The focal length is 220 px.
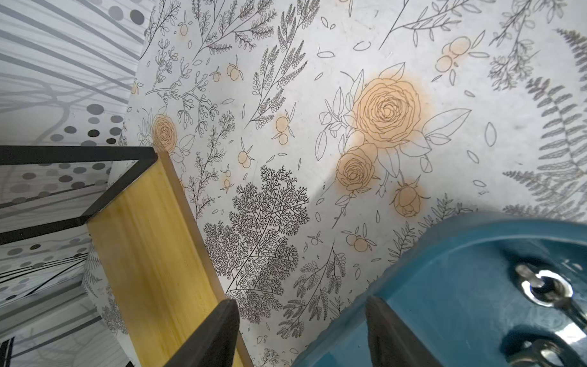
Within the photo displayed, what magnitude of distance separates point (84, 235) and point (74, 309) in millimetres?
134

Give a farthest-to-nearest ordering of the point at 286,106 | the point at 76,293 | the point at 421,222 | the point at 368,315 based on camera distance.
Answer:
the point at 76,293, the point at 286,106, the point at 421,222, the point at 368,315

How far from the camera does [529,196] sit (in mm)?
115

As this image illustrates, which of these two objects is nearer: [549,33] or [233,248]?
[549,33]

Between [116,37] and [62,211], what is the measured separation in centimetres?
23.0

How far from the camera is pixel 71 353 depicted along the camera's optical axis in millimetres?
352

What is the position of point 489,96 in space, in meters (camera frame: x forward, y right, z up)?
(0.116, 0.107, 0.044)

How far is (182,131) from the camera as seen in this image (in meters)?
0.22

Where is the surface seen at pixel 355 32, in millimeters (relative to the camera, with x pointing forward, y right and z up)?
(139, 40, 91)

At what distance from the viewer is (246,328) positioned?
222mm

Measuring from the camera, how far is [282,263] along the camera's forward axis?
0.19 meters

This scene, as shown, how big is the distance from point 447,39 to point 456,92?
0.03 m

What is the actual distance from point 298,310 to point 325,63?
18.8 centimetres

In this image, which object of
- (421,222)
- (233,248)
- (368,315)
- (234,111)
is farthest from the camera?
(233,248)

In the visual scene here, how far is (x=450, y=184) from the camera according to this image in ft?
0.42

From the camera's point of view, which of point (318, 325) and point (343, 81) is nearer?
point (343, 81)

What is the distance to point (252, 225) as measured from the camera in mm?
198

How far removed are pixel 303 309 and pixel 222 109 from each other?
0.18m

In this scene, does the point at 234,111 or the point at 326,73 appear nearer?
the point at 326,73

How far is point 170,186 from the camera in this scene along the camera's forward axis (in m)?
0.22

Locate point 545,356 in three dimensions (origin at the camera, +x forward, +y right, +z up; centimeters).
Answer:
(11.5, 13.9, -8.9)

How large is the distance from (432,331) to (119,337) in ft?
1.45

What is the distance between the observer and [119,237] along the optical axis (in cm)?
27.8
